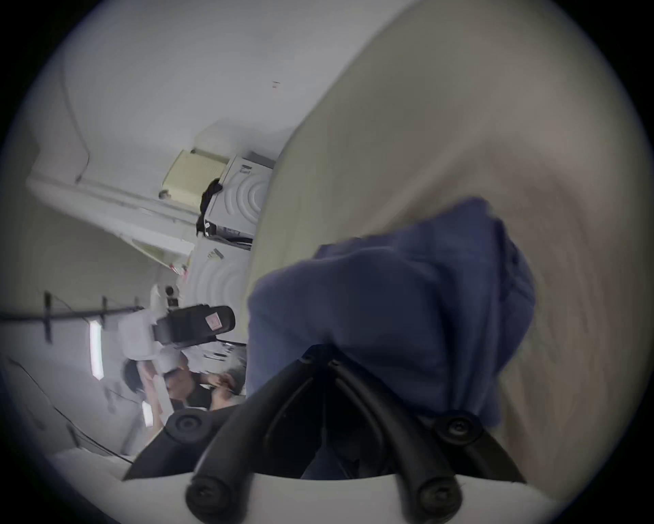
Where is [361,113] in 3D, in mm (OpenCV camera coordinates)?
(51, -219, 227)

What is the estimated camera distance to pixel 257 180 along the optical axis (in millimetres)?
1233

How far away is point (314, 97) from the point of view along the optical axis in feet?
2.685

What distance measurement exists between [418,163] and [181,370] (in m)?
0.388

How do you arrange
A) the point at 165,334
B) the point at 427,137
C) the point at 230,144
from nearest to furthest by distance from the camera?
the point at 427,137
the point at 165,334
the point at 230,144

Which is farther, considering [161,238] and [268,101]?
[161,238]

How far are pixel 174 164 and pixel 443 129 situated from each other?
5.755 feet

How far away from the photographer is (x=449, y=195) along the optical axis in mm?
93

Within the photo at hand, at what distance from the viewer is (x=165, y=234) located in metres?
1.537

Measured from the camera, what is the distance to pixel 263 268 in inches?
20.23

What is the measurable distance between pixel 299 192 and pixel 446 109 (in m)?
0.317

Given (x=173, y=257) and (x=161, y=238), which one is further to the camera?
(x=173, y=257)

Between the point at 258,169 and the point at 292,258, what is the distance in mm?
1243

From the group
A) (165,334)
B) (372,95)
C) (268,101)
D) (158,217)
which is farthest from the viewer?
(158,217)

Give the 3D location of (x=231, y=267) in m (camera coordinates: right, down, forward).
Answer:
(-0.566, 0.028, 1.054)

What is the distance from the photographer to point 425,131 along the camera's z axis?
11.6 cm

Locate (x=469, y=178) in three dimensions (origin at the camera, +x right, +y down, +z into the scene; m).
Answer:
(0.079, -0.046, 0.081)

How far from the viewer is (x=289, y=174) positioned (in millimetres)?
568

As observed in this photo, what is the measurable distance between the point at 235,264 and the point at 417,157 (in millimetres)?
1136

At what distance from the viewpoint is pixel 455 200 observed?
0.290 feet

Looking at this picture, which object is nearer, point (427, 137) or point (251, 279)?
point (427, 137)

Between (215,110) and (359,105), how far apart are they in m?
1.273

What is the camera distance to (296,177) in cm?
45.4
